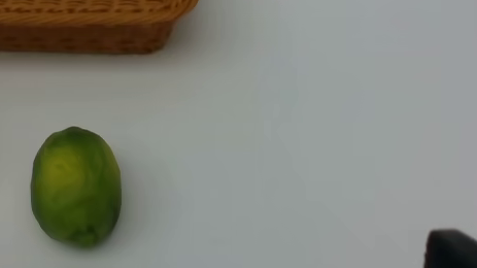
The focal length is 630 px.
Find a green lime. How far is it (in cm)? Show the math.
Location: (77, 187)
Edge pixels: (75, 127), (75, 245)
Span in pixels = 245 - 127 = 118 px
Real span ≈ 7.9 cm
Distance from the camera = focal length · real span / span in pixels = 630 · 7.9 / 118 = 42.2 cm
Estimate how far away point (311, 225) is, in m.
0.437
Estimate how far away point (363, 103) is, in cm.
51.8
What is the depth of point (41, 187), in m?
0.391
